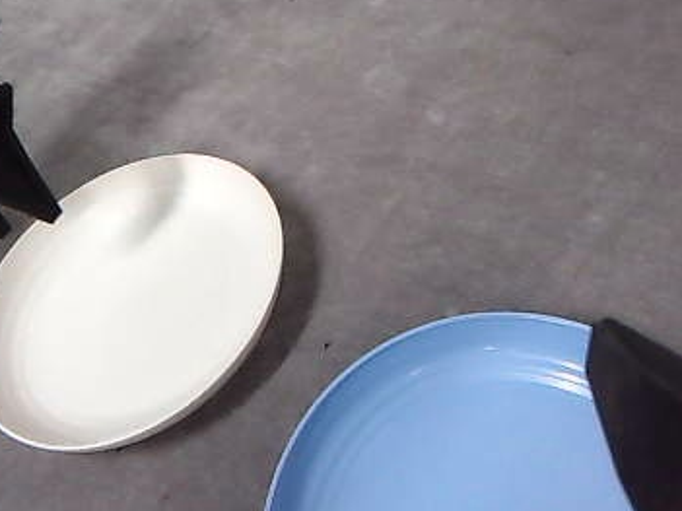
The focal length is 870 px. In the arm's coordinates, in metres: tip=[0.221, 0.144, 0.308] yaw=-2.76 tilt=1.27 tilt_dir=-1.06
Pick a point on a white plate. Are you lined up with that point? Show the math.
White plate: pixel (131, 302)
Going straight down, the gripper lands: below the image
Offset right in the image ≈ -0.190 m
Offset up in the image ≈ 0.264 m
Image right, in the arm's axes = (cos(yaw), sin(yaw)) = (cos(-2.76), sin(-2.76)) = (-0.928, -0.372)
Image up, in the arm's axes = (-sin(yaw), cos(yaw)) = (0.372, -0.928)
Move = offset right × image right + offset up × image up = -0.190 × (-0.928, -0.372) + 0.264 × (0.372, -0.928) = (0.275, -0.174) m
New position = tip + move = (0.221, 0.144) + (0.275, -0.174) = (0.496, -0.030) m
Distance to move = √(0.275² + (-0.174)²) = 0.325 m
Lined up (within 0.02 m)? 0.325 ≥ 0.02, so no
